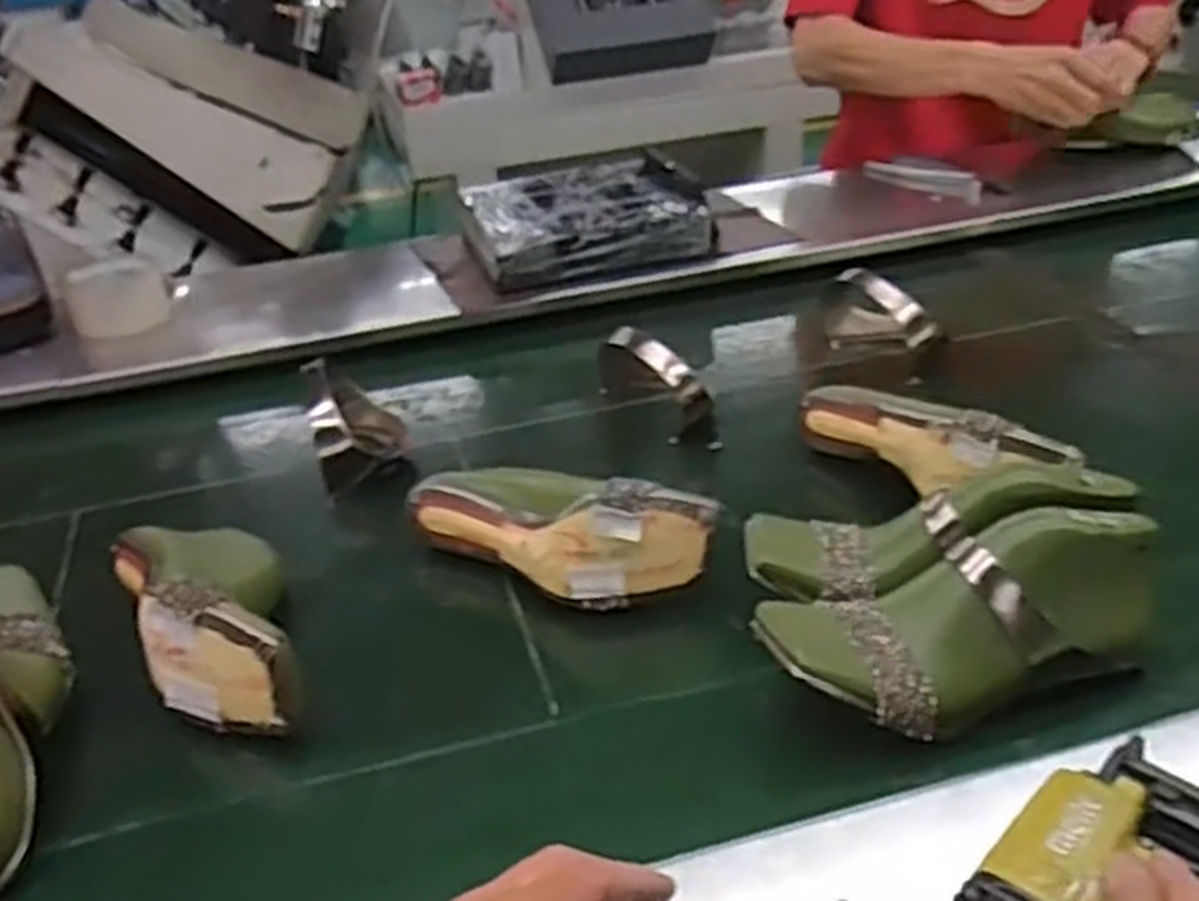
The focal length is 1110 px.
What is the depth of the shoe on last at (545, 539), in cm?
76.2
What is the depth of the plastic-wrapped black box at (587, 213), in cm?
123.5
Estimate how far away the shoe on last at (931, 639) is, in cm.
62.7
